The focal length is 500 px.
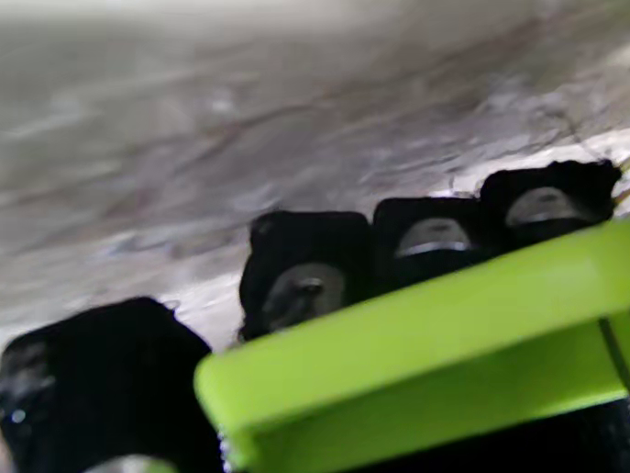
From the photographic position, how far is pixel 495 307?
0.064m

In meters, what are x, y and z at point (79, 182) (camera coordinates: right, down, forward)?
(-0.030, -0.007, 0.072)

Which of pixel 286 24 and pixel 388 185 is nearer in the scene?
pixel 286 24

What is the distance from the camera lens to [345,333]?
0.070 metres

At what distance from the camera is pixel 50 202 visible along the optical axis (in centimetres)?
7.5

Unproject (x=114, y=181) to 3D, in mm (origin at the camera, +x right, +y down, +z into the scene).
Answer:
(-27, -8, 74)

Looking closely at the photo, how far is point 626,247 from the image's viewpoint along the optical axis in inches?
2.46

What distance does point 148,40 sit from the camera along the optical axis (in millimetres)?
49

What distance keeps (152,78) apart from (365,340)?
0.134 feet

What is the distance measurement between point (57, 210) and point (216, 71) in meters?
0.037

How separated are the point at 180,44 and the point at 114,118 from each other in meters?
0.014

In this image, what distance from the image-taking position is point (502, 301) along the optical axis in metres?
0.064

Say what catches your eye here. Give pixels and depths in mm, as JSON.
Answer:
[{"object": "clip", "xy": [475, 344], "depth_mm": 64}]

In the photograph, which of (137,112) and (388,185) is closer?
(137,112)

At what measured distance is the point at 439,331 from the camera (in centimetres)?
6.6

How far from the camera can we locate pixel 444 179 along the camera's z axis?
11.3 centimetres
